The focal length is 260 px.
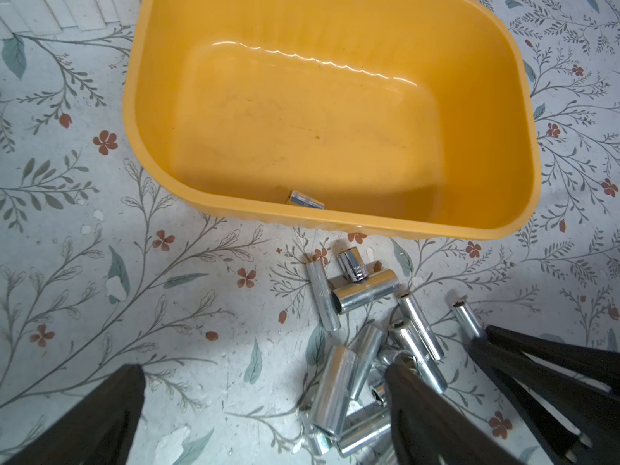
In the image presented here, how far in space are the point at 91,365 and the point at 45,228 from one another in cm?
8.8

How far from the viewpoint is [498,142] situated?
209 millimetres

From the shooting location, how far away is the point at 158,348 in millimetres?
155

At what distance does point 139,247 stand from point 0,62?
0.162 m

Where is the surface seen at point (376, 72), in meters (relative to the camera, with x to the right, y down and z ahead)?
(0.056, -0.131, 0.237)

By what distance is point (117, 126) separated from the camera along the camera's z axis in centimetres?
16.9

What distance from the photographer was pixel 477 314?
22.9cm

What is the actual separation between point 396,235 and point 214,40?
202mm

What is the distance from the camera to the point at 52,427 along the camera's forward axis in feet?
0.185

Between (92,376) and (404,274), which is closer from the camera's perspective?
(92,376)

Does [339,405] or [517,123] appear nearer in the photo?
[339,405]

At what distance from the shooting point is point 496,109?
213 millimetres

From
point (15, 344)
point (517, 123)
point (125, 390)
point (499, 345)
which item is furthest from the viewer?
point (499, 345)

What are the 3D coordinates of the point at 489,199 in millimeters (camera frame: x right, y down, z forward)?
(126, -22, 208)

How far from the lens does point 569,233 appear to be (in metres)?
0.273

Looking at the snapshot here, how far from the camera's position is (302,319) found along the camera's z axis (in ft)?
0.611

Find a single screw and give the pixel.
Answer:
(304, 199)

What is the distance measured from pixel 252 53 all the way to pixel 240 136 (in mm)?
70
